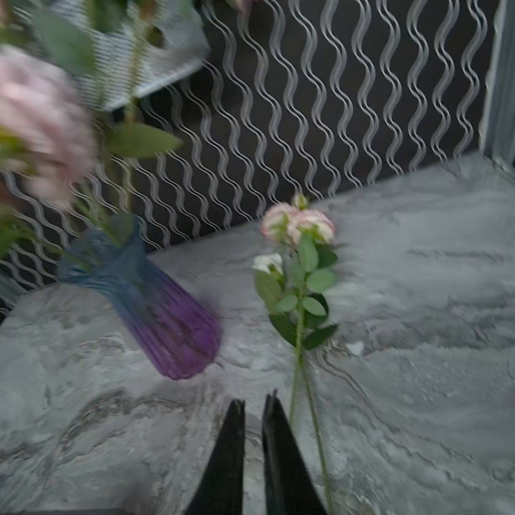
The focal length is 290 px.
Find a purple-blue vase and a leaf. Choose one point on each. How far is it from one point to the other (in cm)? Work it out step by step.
Purple-blue vase: at (173, 328), depth ≈ 38.6 cm
Leaf: at (67, 43), depth ≈ 19.0 cm
Offset in the image plane ≈ 22.3 cm
Depth offset = 38.6 - 19.0 = 19.6 cm
Straight-line distance = sqrt(offset in the image plane^2 + depth offset^2) = sqrt(22.3^2 + 19.6^2) = 29.7 cm
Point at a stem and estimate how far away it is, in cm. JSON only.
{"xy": [327, 487], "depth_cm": 28.6}
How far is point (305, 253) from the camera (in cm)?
43.8
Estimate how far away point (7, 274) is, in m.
0.799
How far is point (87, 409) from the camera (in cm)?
45.8
